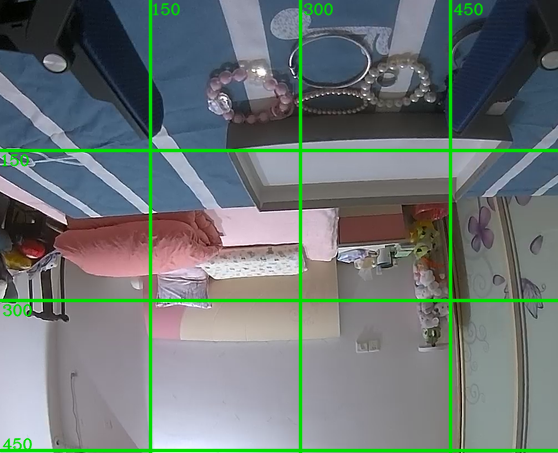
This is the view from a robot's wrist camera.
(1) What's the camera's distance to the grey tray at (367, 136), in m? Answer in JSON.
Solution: {"estimate_m": 0.34}
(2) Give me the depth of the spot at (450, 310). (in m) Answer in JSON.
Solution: {"estimate_m": 2.11}
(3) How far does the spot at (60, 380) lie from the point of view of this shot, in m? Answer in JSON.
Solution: {"estimate_m": 2.54}
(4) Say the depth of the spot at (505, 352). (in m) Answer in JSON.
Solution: {"estimate_m": 1.51}
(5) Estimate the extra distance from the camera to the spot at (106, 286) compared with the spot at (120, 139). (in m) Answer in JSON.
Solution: {"estimate_m": 2.32}
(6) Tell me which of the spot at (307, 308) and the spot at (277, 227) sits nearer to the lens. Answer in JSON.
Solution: {"estimate": "spot at (277, 227)"}
